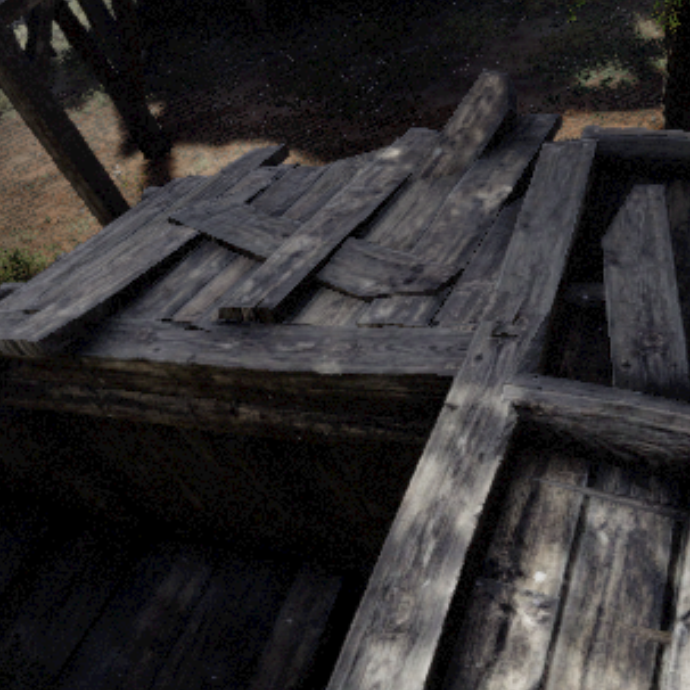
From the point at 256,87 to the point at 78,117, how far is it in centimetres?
469

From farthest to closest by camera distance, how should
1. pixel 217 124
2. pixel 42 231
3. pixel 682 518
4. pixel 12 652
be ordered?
pixel 217 124 → pixel 42 231 → pixel 12 652 → pixel 682 518

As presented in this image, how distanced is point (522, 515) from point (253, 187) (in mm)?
4577

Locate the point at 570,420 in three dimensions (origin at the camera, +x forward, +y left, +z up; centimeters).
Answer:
(340, -109, -36)

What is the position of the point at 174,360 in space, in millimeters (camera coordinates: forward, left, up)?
(4816, 1059, -93)

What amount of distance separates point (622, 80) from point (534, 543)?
35.8ft

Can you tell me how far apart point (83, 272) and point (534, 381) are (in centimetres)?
421

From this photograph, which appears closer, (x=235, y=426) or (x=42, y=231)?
(x=235, y=426)

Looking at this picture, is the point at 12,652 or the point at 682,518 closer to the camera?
the point at 682,518

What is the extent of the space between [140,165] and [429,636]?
45.9 feet

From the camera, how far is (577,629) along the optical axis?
2.96 metres

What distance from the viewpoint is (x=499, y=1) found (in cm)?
1604

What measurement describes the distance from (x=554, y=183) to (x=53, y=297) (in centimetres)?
395

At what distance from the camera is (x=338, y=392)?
4347 mm

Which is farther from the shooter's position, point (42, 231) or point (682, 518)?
point (42, 231)

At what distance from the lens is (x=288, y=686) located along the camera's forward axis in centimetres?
627

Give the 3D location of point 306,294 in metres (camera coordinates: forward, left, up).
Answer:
(4.88, 0.23, 0.34)

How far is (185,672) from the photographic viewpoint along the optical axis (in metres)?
6.86

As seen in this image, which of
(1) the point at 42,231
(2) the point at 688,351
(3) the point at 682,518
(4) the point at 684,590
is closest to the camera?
(4) the point at 684,590

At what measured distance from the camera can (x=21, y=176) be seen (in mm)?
16534

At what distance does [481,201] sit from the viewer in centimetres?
522

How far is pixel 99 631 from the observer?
755cm

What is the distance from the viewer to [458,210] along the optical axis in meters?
5.20
